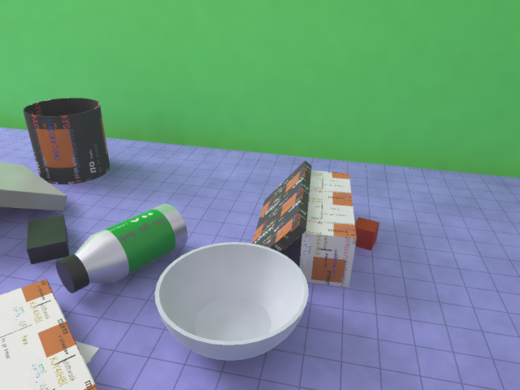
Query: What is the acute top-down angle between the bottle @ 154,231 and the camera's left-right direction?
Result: 49 degrees
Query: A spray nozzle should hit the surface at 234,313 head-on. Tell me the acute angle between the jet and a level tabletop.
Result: 90 degrees
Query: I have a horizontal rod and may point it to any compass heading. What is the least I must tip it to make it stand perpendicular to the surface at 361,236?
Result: 0 degrees
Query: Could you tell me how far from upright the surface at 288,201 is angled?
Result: 39 degrees
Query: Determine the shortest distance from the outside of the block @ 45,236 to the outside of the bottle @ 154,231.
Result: 0.037 m
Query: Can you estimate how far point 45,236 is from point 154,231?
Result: 0.118 m
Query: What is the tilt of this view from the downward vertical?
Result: 62 degrees
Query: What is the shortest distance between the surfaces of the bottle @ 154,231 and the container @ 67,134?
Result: 0.183 m
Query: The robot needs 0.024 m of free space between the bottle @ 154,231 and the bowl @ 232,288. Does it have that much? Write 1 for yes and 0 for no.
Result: 1
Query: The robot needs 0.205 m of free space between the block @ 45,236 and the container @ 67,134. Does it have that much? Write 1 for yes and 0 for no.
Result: 0
